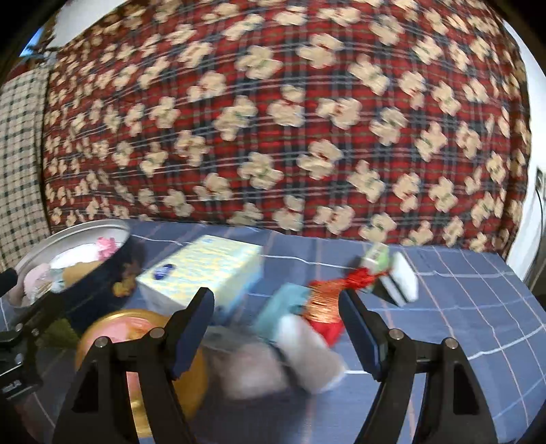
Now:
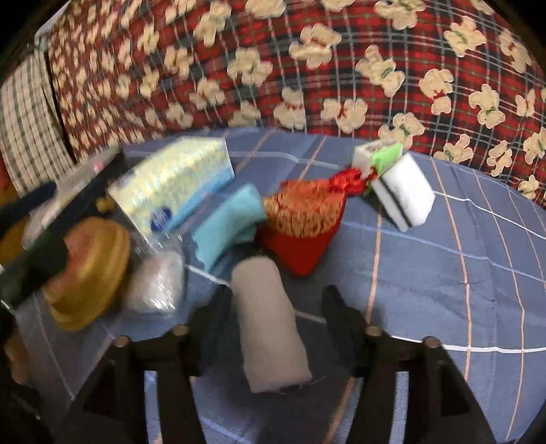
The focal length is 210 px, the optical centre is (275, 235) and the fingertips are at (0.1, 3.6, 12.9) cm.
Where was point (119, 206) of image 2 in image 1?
[163, 297]
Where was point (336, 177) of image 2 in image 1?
[351, 276]
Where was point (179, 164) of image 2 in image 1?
[230, 265]
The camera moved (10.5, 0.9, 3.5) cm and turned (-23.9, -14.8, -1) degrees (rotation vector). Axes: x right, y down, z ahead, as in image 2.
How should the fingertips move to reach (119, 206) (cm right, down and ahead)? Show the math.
In image 1: (163, 297)
Lens distortion: too large to triangulate
Depth ≈ 16.2 cm
Right of the camera ≈ -15.2 cm
Down from the camera ≈ -2.9 cm
From the fingertips = (right, down, depth) − fingertips = (-15.2, -2.9, 16.2) − (0.1, 3.6, 12.9) = (-15.3, -6.5, 3.3) cm
Is that point where the fingertips would close? no
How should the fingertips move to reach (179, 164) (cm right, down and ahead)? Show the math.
In image 1: (230, 265)
Lens distortion: too large to triangulate
Depth ≈ 18.2 cm
Right of the camera ≈ -9.4 cm
Down from the camera ≈ -6.9 cm
From the fingertips = (right, down, depth) − fingertips = (-9.4, -6.9, 18.2) − (0.1, 3.6, 12.9) = (-9.5, -10.5, 5.3) cm
Is that point where the fingertips would close? no
